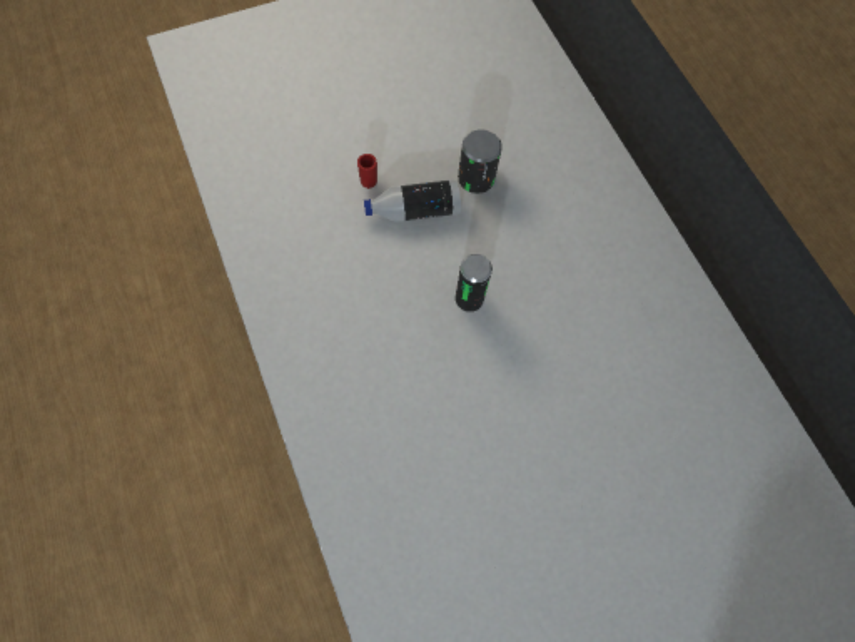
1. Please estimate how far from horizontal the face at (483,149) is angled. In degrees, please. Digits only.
1
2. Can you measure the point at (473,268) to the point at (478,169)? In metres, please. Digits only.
0.236
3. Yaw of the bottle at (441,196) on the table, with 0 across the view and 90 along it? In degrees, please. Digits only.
9
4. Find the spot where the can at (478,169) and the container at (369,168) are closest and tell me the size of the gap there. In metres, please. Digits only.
0.158
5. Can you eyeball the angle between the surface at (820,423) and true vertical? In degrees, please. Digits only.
0
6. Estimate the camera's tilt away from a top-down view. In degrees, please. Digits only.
22
